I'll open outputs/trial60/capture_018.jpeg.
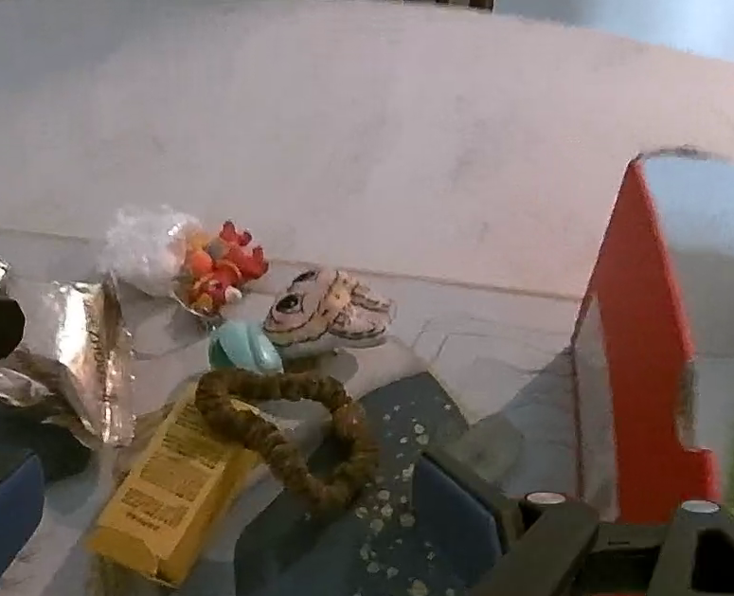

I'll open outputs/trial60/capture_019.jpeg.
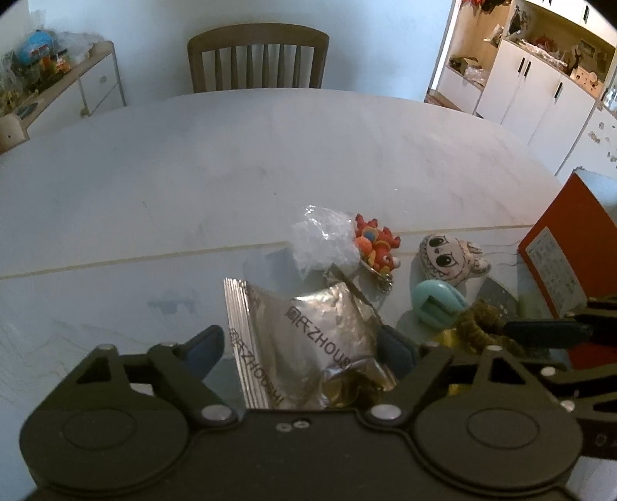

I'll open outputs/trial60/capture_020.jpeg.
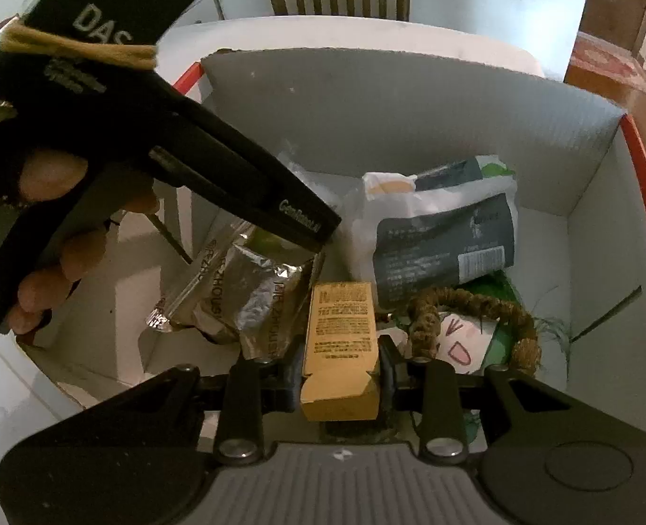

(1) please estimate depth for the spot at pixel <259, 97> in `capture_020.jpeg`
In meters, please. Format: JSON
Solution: {"value_m": 0.221}
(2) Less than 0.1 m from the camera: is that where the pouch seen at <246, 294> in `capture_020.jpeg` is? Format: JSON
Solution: {"value": false}
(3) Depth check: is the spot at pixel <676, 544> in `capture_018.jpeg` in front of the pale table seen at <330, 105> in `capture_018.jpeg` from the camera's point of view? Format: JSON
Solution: {"value": true}
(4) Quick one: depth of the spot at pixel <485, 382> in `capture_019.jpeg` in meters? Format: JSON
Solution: {"value_m": 0.063}
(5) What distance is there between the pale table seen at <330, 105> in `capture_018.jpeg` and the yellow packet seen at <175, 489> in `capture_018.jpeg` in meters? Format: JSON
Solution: {"value_m": 0.285}
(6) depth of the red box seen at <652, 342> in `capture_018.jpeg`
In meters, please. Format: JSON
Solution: {"value_m": 0.217}
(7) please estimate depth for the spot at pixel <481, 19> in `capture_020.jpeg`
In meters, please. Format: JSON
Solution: {"value_m": 0.846}
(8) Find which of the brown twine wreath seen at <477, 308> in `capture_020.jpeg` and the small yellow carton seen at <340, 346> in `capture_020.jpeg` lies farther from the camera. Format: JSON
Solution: {"value": "brown twine wreath"}
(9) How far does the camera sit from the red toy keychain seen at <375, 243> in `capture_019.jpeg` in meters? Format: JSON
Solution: {"value_m": 0.186}
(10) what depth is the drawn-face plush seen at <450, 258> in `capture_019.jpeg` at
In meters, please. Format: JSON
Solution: {"value_m": 0.172}
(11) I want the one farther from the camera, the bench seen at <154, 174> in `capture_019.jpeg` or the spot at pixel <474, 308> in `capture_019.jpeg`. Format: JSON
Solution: {"value": "bench seen at <154, 174> in `capture_019.jpeg`"}
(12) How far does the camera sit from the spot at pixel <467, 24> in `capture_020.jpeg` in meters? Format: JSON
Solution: {"value_m": 0.883}
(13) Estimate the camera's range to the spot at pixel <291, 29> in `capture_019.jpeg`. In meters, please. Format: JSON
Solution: {"value_m": 0.656}
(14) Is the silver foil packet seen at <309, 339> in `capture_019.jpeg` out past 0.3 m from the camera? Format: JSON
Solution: {"value": false}
